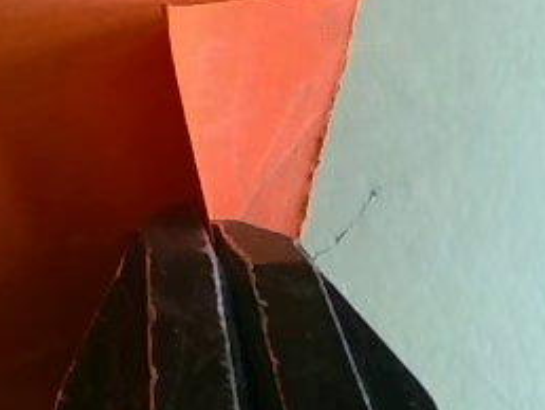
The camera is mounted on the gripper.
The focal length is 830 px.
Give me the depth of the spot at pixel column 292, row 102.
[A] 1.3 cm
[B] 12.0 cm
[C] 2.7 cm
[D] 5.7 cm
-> B
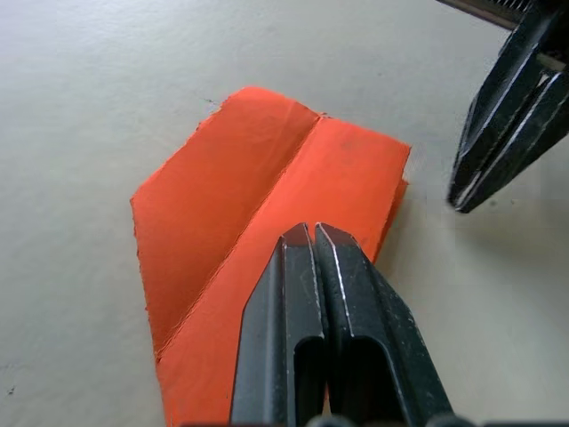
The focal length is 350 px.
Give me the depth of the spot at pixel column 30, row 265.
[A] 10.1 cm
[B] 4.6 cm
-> A
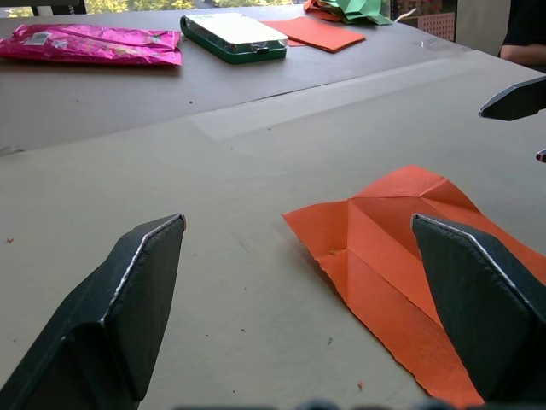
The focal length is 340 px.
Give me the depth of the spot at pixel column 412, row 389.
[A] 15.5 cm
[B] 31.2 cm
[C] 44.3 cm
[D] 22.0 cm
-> A
